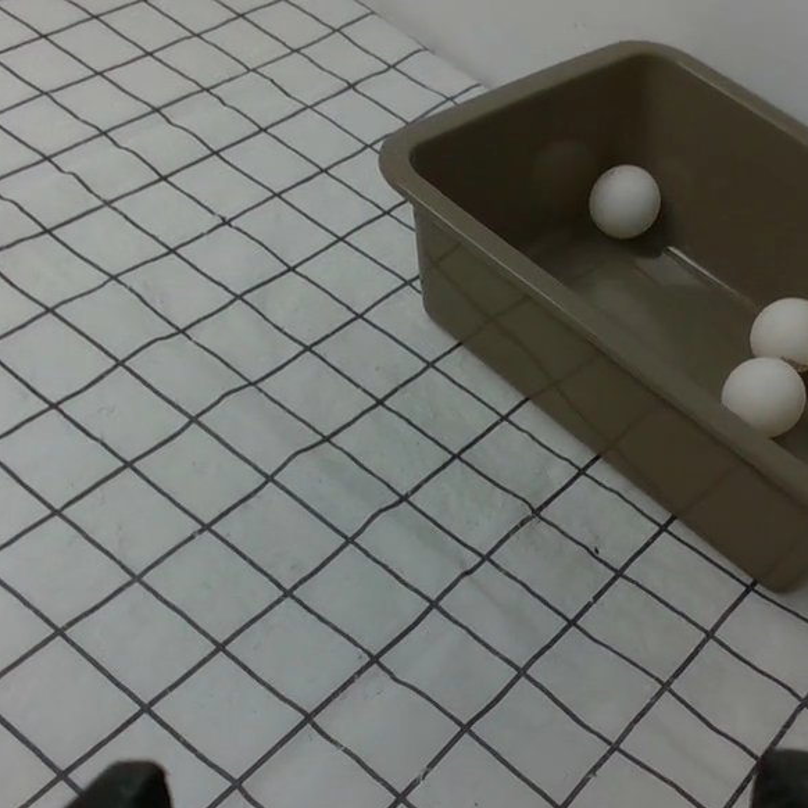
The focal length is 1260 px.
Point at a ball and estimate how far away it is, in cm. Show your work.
Location: (764, 386)
Edges: (734, 368), (798, 417)
Span in the image = √((798 - 734)² + (417 - 368)²) = 81 px
Actual span ≈ 4.0 cm
Distance from the camera = focal length × actual span / span in the image = 1260 × 4.0 / 81 = 62.2 cm
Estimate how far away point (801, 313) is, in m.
0.649
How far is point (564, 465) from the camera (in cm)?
60.1
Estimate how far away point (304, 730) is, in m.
0.483
